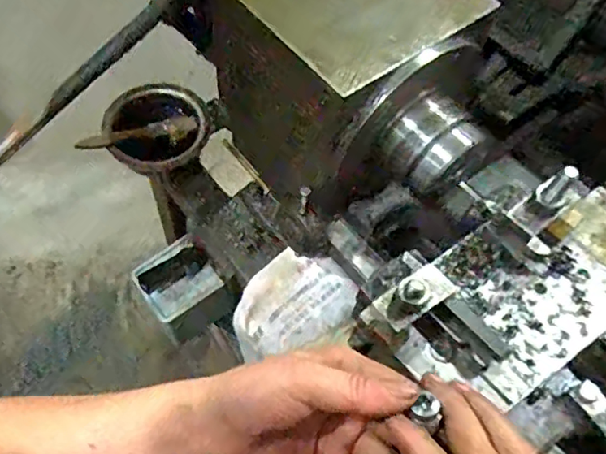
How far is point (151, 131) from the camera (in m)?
0.69
